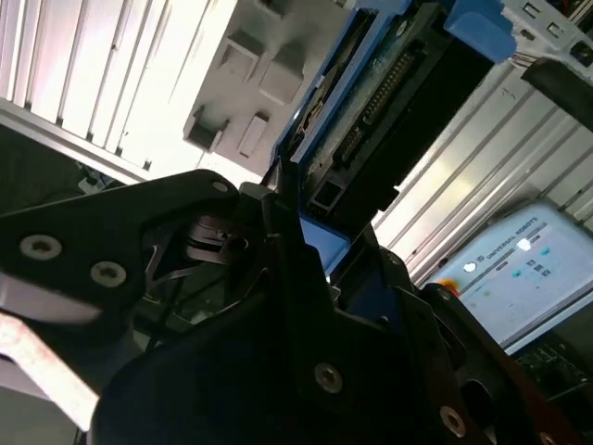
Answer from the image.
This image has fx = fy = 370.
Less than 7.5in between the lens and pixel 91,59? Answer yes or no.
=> No.
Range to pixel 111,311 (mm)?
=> 61
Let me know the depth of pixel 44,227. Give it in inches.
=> 2.7
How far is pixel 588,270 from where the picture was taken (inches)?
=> 20.4
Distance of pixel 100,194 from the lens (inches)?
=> 3.3
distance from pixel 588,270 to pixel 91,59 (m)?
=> 0.716
